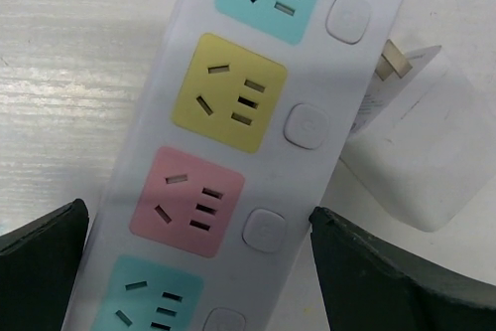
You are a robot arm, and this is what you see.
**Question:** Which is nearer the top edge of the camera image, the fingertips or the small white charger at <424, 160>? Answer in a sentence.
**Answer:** The small white charger at <424, 160> is nearer the top of the camera image than the fingertips.

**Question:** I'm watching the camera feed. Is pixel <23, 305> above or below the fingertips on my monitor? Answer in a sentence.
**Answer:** Pixel <23, 305> appears below the fingertips in the camera image.

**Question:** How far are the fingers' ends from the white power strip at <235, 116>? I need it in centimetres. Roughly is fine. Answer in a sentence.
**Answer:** Measured from the fingertips, the white power strip at <235, 116> is 4 cm away.

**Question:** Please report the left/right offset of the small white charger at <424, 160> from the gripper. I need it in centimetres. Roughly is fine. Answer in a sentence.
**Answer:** The side-to-side move that centers the gripper on the small white charger at <424, 160> is 9 cm to the right.

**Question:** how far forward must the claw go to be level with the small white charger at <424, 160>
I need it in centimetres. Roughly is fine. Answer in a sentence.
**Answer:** The fingertips would draw level with the small white charger at <424, 160> after a forward move of 2 cm.

